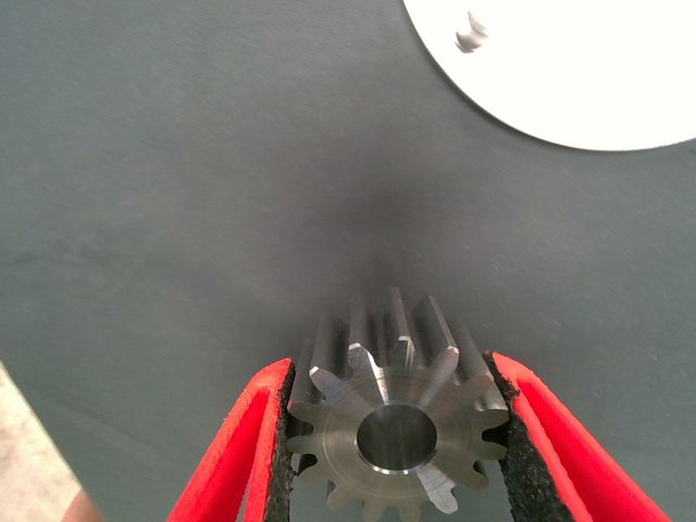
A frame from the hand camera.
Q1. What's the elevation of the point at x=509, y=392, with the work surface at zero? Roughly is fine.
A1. about 7 cm

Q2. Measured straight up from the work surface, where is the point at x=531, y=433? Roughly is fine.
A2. about 8 cm

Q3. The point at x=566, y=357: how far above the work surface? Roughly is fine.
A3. about 0 cm

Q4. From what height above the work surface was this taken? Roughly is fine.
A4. about 14 cm

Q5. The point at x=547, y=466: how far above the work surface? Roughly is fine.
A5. about 9 cm

